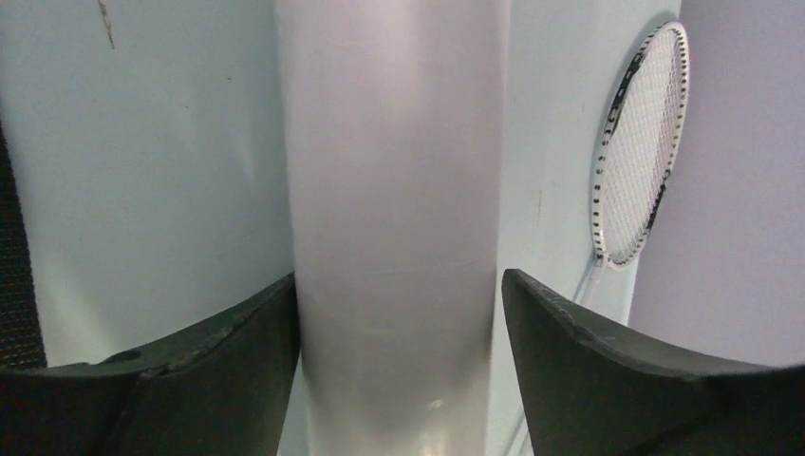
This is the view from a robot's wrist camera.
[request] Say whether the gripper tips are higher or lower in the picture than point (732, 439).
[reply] higher
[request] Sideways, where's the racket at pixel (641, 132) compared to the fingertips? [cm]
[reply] 22.1 cm to the right
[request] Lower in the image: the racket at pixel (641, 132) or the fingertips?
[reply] the fingertips
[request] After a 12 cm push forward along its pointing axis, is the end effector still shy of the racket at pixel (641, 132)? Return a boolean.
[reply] true
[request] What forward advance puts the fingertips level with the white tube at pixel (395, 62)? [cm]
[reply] 2.1 cm
